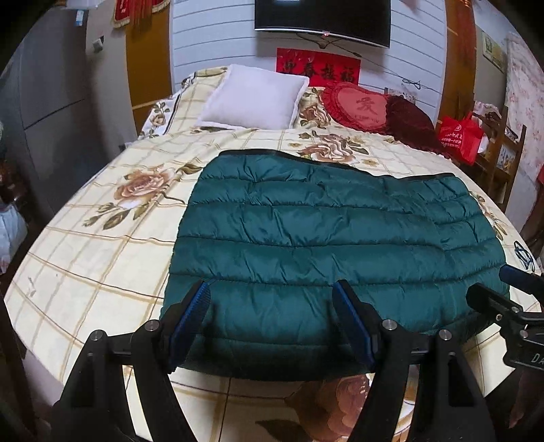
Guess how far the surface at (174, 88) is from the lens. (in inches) approximately 38.1in
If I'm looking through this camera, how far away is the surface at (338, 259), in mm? approximately 159mm
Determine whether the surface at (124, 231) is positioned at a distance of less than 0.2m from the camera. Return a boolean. false
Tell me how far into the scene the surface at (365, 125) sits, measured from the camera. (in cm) approximately 94.2cm
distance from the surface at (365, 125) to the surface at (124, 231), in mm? approximately 1132mm
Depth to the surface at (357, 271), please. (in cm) approximately 15.1cm
